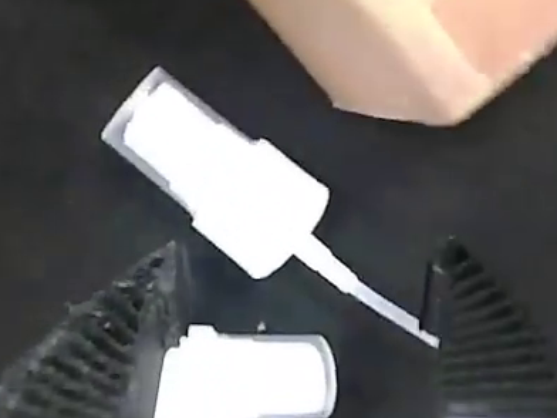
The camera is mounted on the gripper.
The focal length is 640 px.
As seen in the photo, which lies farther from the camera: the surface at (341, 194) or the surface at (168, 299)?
The surface at (341, 194)
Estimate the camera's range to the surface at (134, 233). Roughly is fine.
0.14 meters
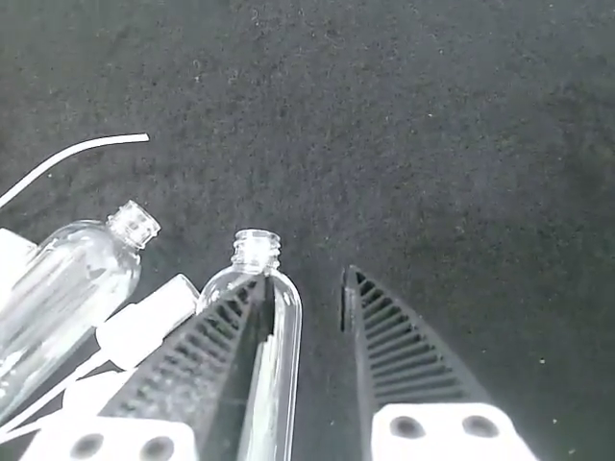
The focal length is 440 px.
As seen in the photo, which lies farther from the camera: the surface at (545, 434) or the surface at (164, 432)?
The surface at (545, 434)
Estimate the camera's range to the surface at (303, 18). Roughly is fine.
0.24 meters
